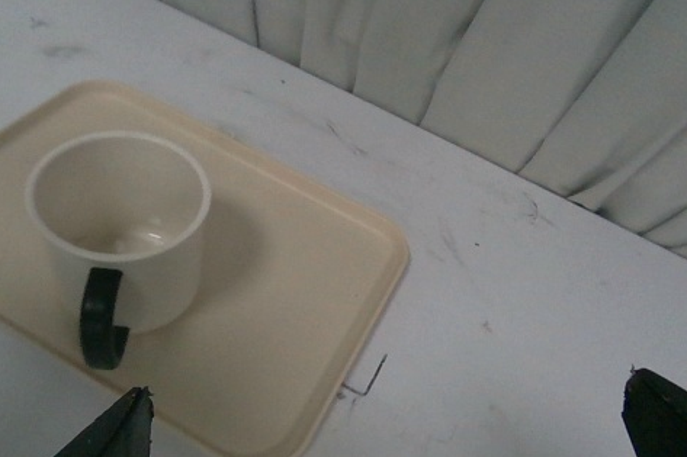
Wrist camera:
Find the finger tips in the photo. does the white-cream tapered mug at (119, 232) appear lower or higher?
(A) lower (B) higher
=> (B) higher
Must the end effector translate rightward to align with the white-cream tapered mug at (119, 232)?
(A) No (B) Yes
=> (A) No
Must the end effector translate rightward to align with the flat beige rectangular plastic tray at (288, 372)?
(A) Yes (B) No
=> (B) No
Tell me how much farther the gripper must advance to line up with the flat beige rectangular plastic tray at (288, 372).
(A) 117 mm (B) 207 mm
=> (B) 207 mm
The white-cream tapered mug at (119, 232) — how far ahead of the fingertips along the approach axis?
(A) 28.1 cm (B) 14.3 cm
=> (A) 28.1 cm
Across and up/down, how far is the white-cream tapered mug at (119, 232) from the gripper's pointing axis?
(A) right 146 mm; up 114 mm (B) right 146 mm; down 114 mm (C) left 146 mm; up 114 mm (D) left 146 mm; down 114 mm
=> (D) left 146 mm; down 114 mm
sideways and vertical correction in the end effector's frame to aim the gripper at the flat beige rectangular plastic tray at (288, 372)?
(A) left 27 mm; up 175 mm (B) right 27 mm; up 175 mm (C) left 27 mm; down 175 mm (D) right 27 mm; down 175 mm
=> (C) left 27 mm; down 175 mm
